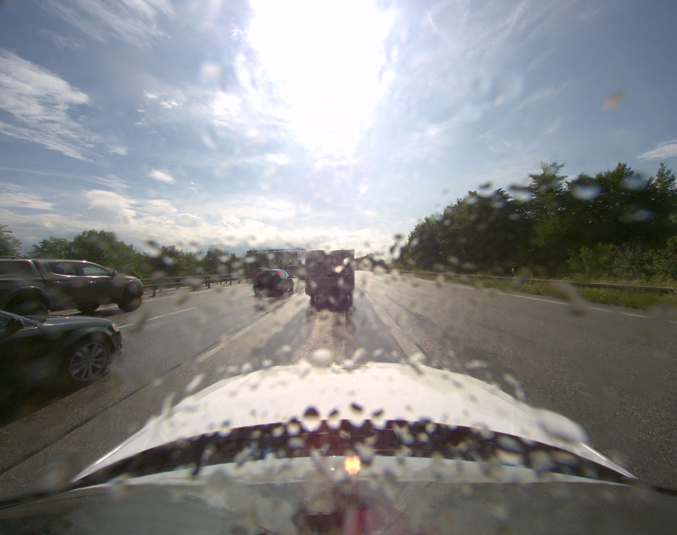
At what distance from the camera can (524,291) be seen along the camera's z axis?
563 inches

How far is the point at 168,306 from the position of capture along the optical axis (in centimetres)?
1051

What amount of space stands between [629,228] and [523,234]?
647cm

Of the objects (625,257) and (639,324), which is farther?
(625,257)

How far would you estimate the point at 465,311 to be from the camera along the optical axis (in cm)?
839

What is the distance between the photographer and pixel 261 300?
39.9ft

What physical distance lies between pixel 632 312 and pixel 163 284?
24597mm

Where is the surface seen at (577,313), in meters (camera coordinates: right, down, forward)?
(7.23, 1.43, 7.83)

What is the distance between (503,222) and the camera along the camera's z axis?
22.1 metres

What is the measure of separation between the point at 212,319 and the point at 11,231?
50.7 meters

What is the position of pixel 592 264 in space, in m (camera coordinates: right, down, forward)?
(13.98, -0.09, 14.19)

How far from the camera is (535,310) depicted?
8.51 metres

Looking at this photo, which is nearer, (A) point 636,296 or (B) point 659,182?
(A) point 636,296

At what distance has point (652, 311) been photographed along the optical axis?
8053mm

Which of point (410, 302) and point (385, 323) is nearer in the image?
point (385, 323)

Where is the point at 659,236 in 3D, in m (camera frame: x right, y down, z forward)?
(21.25, -1.96, 17.04)

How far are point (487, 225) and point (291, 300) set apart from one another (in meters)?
20.7

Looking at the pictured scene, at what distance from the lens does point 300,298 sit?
12957 mm

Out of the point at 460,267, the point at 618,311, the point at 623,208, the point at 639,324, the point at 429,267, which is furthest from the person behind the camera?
the point at 429,267

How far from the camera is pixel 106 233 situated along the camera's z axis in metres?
44.0

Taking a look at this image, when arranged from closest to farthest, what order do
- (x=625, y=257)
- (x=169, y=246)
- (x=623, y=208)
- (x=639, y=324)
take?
1. (x=639, y=324)
2. (x=625, y=257)
3. (x=623, y=208)
4. (x=169, y=246)

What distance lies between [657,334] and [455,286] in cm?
1364

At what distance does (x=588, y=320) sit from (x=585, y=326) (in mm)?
1044
